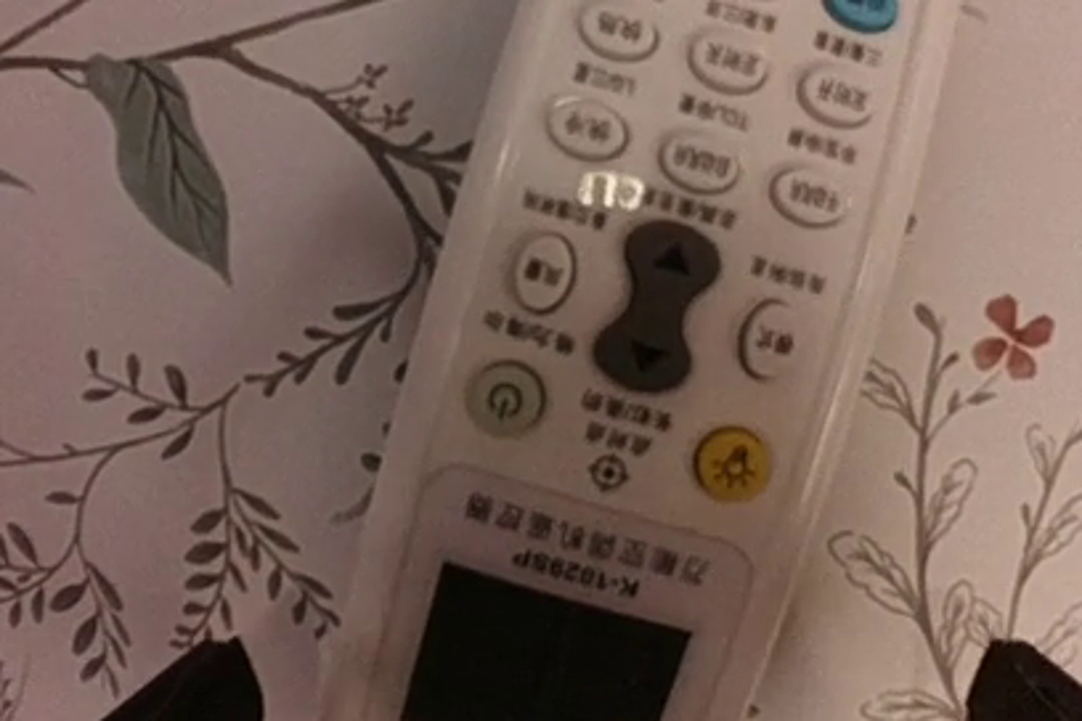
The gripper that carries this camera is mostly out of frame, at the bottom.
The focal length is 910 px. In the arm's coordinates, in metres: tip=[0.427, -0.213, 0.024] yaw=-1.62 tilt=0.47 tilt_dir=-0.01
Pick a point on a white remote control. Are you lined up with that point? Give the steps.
White remote control: pixel (656, 337)
Spot straight below the gripper: (613, 704)
Offset right in the picture ≈ 0.004 m
Offset up in the picture ≈ 0.042 m
Picture right, in the arm's axes = (cos(yaw), sin(yaw)) = (cos(-1.62), sin(-1.62)) = (-0.049, -0.999)
Picture up, in the arm's axes = (-sin(yaw), cos(yaw)) = (0.999, -0.049)
Move = offset right × picture right + offset up × picture up = 0.004 × (-0.049, -0.999) + 0.042 × (0.999, -0.049) = (0.042, -0.006) m
Target = tip + move = (0.427, -0.213) + (0.042, -0.006) = (0.469, -0.219) m
Length of the move = √(0.042² + (-0.006)²) = 0.042 m
Lined up (within 0.02 m)? 0.042 ≥ 0.02, so no
